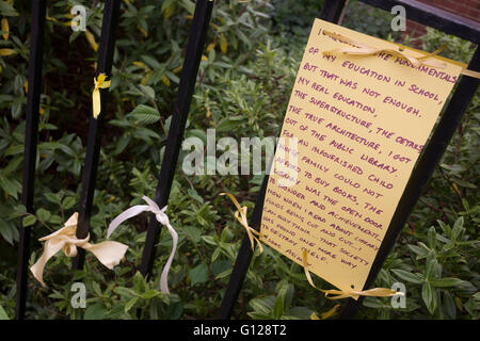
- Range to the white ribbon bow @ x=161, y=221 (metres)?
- 0.686 m
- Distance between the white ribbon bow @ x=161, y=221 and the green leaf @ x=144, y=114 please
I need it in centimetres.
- 16.2 cm
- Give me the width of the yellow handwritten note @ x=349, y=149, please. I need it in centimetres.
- 14.6 cm
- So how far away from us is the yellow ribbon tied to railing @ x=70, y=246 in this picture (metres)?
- 0.766 m
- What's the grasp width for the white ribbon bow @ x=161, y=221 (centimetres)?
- 8.1 cm
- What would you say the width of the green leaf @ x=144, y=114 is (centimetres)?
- 2.6 cm
